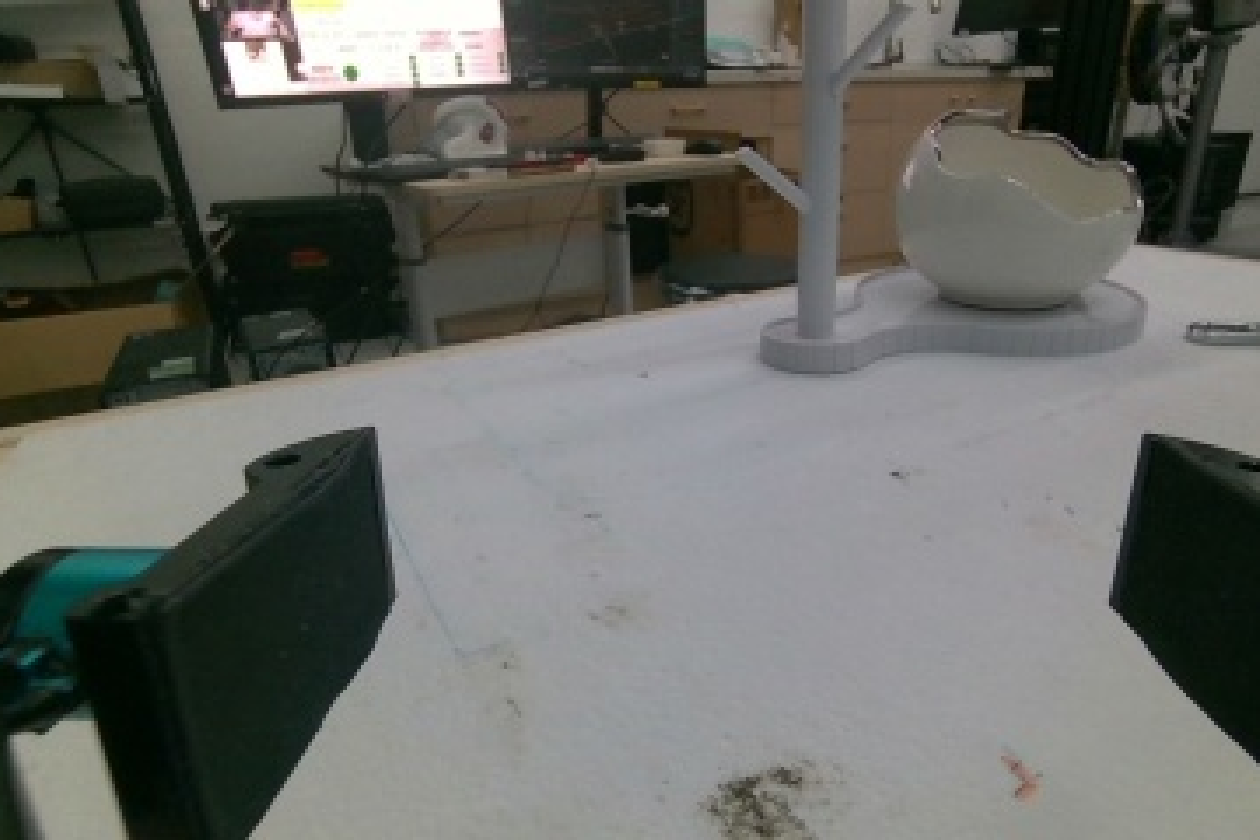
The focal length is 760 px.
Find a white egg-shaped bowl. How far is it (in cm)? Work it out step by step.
Pixel: (1016, 211)
Endpoints: (901, 175), (1114, 265)
Size in pixels = √((1114 - 901)² + (265 - 175)²) = 231 px
Real size ≈ 12.5 cm
Depth = focal length × real size / size in pixels = 760 × 12.5 / 231 = 41.1 cm
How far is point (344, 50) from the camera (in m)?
1.496
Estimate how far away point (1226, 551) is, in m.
0.075
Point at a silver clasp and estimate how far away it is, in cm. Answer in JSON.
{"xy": [1254, 334], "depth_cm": 42.0}
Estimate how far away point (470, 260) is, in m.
1.873
